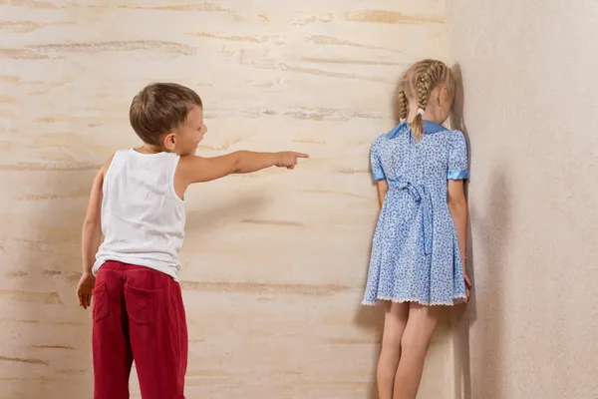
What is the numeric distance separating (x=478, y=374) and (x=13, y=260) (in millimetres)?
1441

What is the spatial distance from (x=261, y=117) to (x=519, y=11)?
2.81ft

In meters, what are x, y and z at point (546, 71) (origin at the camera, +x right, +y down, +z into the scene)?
(0.55, -0.29, 1.59)

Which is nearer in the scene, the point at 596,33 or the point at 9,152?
the point at 596,33

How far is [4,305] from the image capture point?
7.20 ft

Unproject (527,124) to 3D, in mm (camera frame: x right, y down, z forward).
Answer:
(541, -178, 1684)

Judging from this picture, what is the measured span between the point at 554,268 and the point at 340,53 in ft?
3.45

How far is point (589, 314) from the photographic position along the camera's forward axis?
1388 millimetres

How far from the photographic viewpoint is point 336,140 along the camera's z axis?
226 centimetres

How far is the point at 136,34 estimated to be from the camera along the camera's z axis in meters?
2.25

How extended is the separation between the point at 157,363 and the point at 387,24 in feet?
4.26

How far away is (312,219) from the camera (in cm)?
224

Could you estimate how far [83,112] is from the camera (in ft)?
7.34

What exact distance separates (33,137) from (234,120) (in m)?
0.63

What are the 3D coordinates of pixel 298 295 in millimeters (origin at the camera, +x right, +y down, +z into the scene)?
(-2, 299, 2215)

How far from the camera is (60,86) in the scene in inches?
88.3

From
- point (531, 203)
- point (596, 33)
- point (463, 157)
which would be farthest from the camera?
point (463, 157)

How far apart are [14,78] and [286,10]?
886 millimetres

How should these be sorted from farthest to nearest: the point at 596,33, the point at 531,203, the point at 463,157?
the point at 463,157
the point at 531,203
the point at 596,33

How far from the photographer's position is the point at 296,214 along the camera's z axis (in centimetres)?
224

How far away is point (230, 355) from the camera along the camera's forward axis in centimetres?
220

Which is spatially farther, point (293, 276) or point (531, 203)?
point (293, 276)

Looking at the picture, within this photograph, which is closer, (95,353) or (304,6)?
(95,353)
